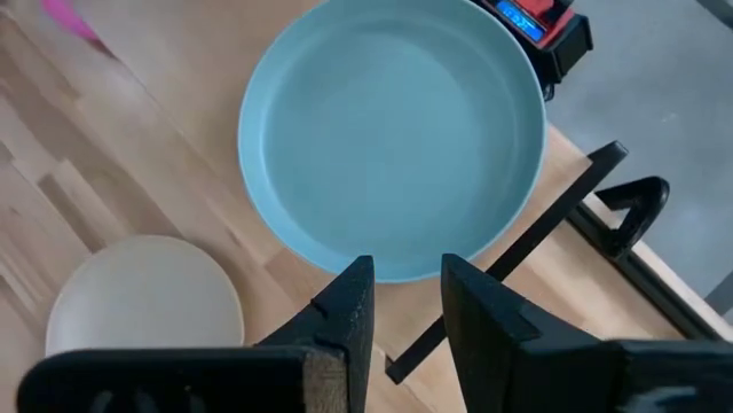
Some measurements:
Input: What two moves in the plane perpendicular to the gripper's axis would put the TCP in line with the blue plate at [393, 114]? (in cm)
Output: Shift 0.2 cm to the right and 2.7 cm up.
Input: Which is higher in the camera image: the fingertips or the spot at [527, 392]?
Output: In the camera image, the fingertips appear higher than the spot at [527, 392].
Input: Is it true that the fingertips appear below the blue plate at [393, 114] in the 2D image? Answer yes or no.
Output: Yes.
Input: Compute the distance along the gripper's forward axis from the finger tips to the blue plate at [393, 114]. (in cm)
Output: Close to 16.4 cm.
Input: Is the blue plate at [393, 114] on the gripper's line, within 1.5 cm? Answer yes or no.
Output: No.
